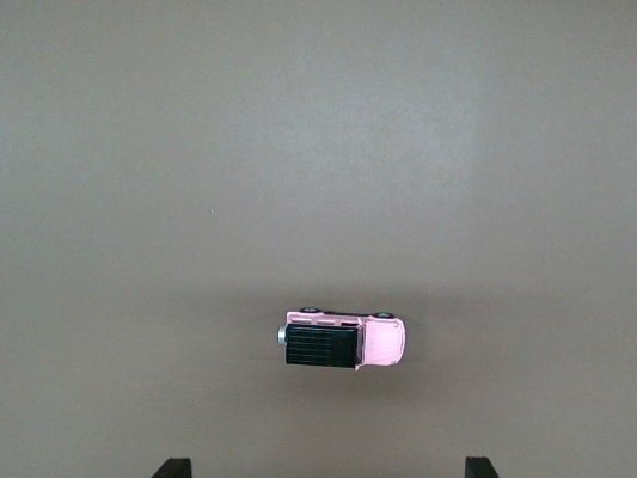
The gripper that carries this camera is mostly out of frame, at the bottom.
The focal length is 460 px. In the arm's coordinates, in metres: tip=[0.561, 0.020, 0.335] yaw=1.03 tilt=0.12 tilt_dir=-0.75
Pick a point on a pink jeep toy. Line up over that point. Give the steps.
Pink jeep toy: pixel (319, 337)
Going straight down, the gripper lands at: (357, 283)
Offset right in the image ≈ -0.035 m
Offset up in the image ≈ -0.042 m
Image right, in the arm's axes = (cos(yaw), sin(yaw)) = (cos(1.03), sin(1.03)) = (0.515, 0.857)
Image up, in the arm's axes = (-sin(yaw), cos(yaw)) = (-0.857, 0.515)
Move = offset right × image right + offset up × image up = -0.035 × (0.515, 0.857) + (-0.042) × (-0.857, 0.515) = (0.018, -0.052) m
New position = tip + move = (0.561, 0.020) + (0.018, -0.052) = (0.579, -0.032) m
Distance to move = √(0.018² + (-0.052)²) = 0.055 m
Lined up already (within 0.02 m)? 0.055 ≥ 0.02, so no
